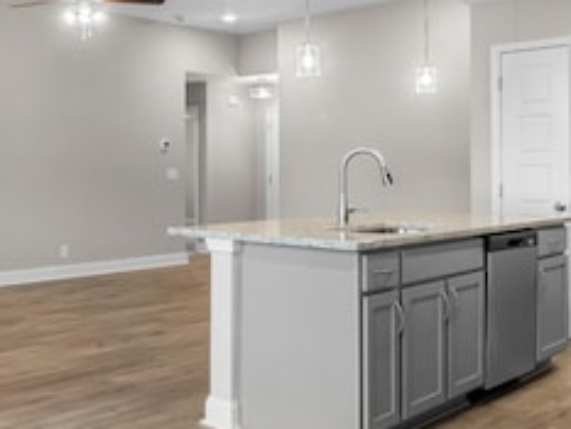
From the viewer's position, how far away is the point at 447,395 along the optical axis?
3757 millimetres

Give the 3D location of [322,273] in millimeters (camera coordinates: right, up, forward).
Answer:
(127, -238, 3236)

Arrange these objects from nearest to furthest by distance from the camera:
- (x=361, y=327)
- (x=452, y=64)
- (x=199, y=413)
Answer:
1. (x=361, y=327)
2. (x=199, y=413)
3. (x=452, y=64)

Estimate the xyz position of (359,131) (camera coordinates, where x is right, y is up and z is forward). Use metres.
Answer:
(0.71, 0.89, 8.53)

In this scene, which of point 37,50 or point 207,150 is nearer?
point 37,50

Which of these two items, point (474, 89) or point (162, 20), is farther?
point (162, 20)

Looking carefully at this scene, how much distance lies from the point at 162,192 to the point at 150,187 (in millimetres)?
226

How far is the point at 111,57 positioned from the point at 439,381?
229 inches

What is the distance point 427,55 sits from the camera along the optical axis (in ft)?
25.6

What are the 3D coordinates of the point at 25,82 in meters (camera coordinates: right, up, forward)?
(-2.62, 1.35, 7.41)

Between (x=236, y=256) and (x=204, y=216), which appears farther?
(x=204, y=216)

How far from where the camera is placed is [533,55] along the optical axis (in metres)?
6.14

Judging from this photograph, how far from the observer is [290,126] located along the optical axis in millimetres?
8922

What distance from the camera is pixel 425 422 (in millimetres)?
3717

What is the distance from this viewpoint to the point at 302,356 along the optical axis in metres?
3.31

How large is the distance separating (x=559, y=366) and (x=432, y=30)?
158 inches

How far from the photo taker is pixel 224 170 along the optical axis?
35.1 ft

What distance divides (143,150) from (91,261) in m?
1.44

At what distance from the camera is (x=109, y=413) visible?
365 cm

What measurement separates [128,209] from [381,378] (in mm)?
5776

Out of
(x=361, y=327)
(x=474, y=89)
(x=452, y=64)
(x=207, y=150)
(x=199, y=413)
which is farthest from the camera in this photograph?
(x=207, y=150)

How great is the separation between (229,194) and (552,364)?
20.3 feet

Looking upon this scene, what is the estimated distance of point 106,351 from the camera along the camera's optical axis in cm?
486
